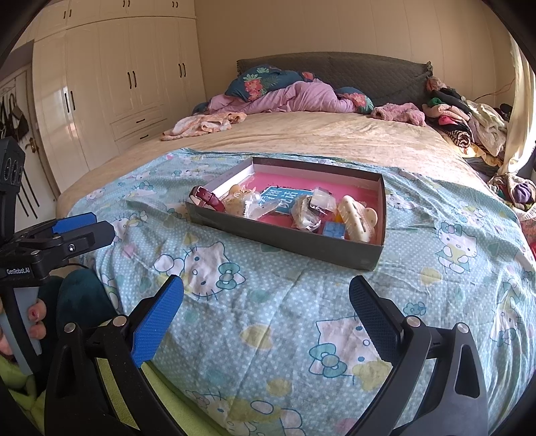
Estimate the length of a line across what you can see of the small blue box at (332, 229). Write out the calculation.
True span: about 2.8 cm
Edge pixels: (323, 228), (345, 231)
Span in the image = sqrt((345 - 323)^2 + (231 - 228)^2) = 22 px
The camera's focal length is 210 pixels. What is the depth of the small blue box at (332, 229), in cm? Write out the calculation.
Distance from the camera = focal length * true span / span in the image = 210 * 2.8 / 22 = 26.7 cm
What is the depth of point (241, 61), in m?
1.951
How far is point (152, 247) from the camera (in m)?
0.300
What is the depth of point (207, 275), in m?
0.251
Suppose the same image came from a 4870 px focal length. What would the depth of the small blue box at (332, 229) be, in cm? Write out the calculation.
Distance from the camera = focal length * true span / span in the image = 4870 * 2.8 / 22 = 619.8 cm
